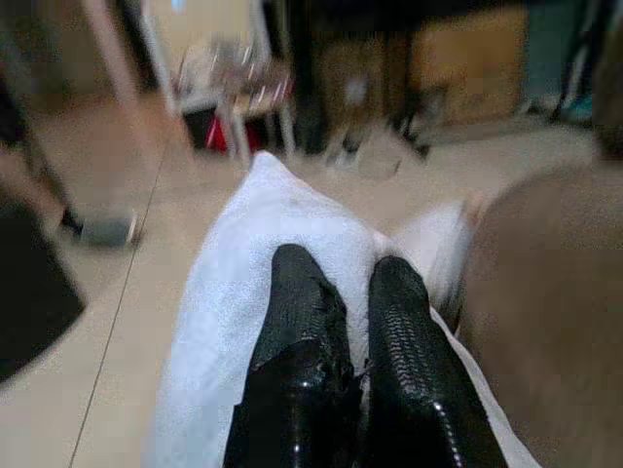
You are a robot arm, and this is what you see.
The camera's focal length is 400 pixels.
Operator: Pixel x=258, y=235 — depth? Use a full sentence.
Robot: The range from the camera to pixel x=258, y=235 is 0.106m.
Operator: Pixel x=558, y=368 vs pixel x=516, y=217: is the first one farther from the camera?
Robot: no
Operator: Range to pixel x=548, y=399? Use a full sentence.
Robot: The estimated depth of pixel x=548, y=399 from the camera is 0.252m.
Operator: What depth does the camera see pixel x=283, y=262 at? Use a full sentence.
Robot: Relative to the camera, pixel x=283, y=262 sits at a depth of 0.082m.
